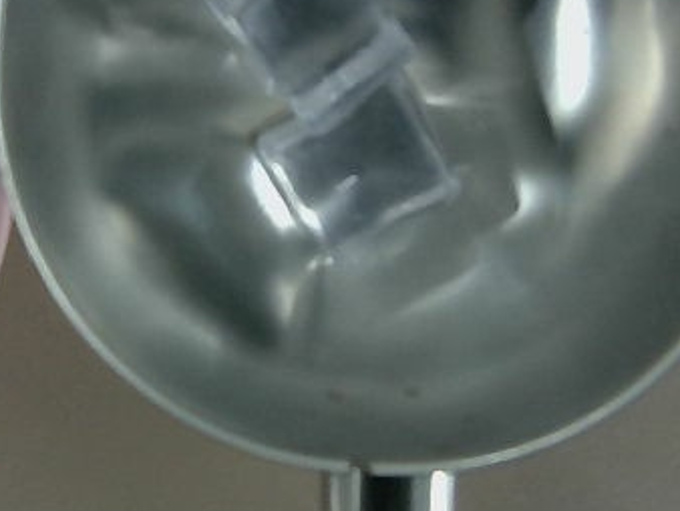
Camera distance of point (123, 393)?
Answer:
It's 34.9 cm away.
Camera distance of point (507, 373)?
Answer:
It's 11.6 cm away.
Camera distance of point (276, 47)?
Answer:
It's 12.4 cm away.
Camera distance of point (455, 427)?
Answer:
It's 11.1 cm away.
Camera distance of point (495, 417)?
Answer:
It's 11.1 cm away.
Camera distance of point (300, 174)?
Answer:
It's 12.4 cm away.
